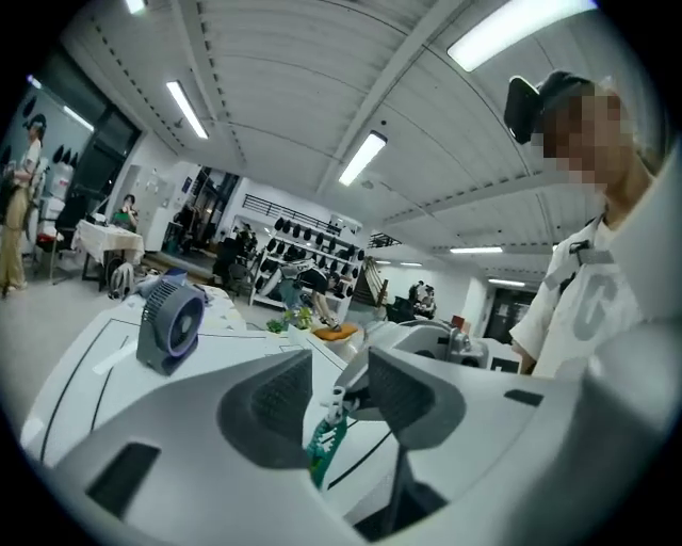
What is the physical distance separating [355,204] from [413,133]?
95.08 inches

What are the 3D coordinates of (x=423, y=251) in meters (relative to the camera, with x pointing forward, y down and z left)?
(4.675, -0.644, -2.528)

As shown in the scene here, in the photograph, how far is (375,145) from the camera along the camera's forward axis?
1.444 meters

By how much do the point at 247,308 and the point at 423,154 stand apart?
3.676m

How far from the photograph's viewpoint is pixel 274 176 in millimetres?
3332

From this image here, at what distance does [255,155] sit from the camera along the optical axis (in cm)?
258.7

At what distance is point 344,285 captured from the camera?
3479 millimetres

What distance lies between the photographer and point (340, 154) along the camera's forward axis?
194.3cm

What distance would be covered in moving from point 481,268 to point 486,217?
3187 mm

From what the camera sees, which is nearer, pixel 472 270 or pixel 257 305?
pixel 257 305

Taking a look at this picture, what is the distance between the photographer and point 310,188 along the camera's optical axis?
11.688 feet

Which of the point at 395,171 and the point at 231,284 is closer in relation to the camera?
the point at 395,171

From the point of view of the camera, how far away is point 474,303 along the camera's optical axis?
4527 mm

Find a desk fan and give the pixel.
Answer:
(172, 324)

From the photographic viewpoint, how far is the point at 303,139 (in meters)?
2.000

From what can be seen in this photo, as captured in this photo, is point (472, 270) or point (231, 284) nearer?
point (231, 284)

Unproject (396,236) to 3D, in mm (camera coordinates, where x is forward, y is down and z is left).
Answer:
(4392, -1016, -1555)

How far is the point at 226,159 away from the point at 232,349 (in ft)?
14.166
